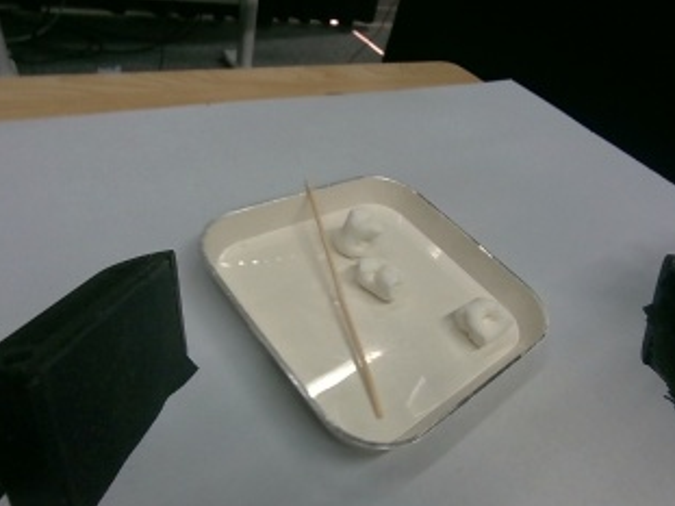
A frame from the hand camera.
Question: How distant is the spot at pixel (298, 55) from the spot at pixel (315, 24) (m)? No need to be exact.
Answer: 0.5 m.

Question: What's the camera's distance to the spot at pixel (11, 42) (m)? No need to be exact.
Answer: 1.6 m.

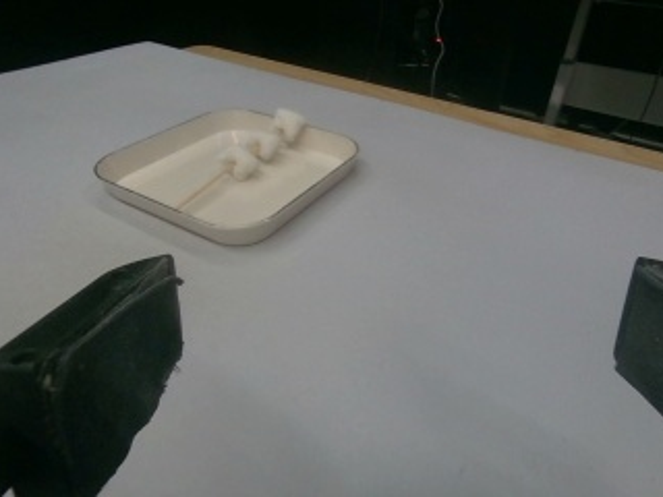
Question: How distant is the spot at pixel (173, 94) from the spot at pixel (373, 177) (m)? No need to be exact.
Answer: 0.3 m.

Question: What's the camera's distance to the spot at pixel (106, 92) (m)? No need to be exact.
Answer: 0.5 m.

